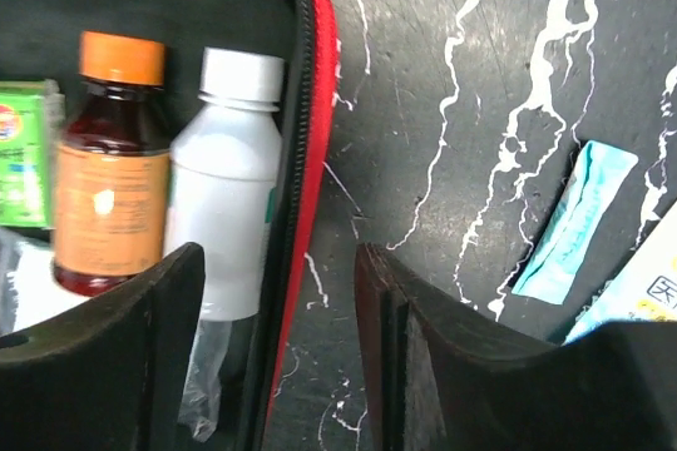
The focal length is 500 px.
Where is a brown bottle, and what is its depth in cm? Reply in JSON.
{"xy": [110, 192], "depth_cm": 17.9}
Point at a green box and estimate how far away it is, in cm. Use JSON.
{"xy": [16, 117], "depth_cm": 19.7}
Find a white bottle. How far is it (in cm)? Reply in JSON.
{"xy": [225, 154], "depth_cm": 17.5}
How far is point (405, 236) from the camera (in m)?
0.226
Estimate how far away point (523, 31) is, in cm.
19.9
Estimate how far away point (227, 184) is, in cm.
17.5
